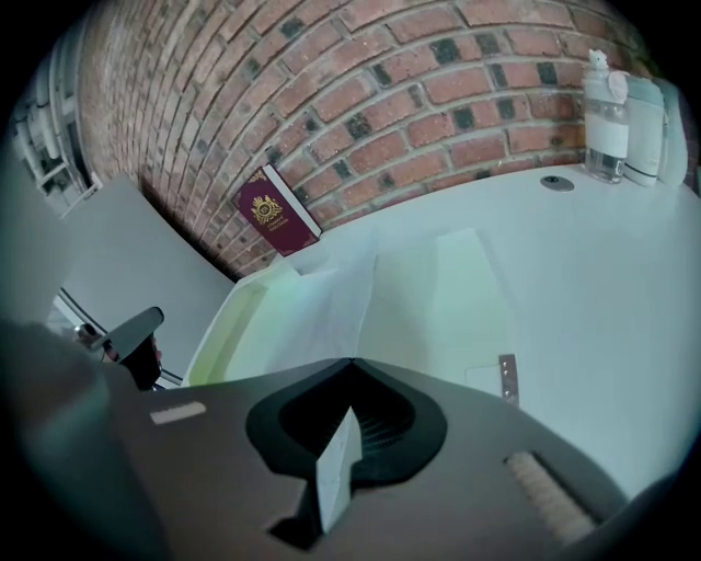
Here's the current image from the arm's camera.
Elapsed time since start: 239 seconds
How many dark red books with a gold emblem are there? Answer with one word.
One
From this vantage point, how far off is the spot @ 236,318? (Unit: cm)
37.8
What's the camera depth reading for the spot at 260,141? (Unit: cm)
27.0
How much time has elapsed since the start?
239 seconds
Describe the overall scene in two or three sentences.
A white desk stands beside a brick wall, with pale sheets lying on it and some bottles in the far corner. A dark red book with gold decoration is propped near the wall, and part of a chair is visible to the left. The gripper holding the camera fills the bottom of the view.
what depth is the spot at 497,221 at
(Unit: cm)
17.3
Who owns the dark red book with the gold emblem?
Can't tell from the photo.
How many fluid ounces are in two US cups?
16 fluid ounces
